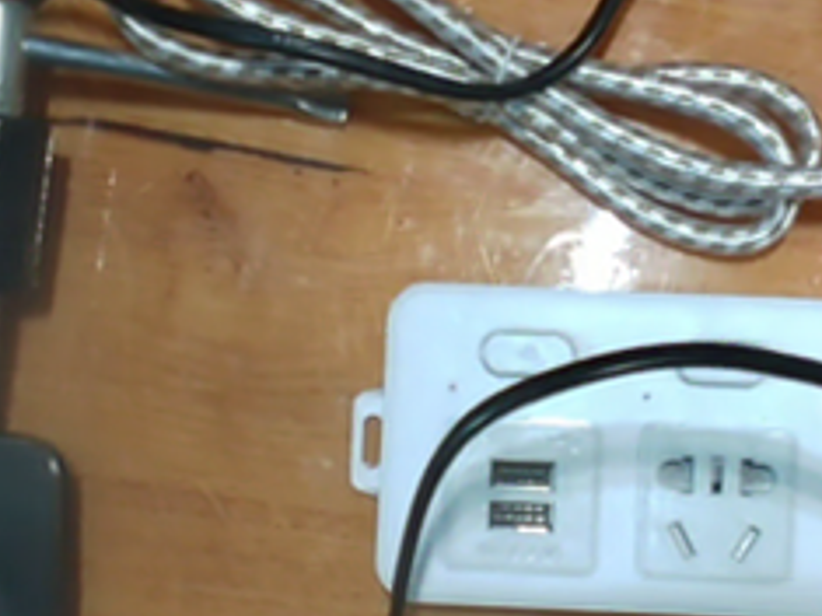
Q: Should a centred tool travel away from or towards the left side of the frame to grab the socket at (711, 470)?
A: Away from
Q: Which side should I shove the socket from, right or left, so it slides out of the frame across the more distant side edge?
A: Right
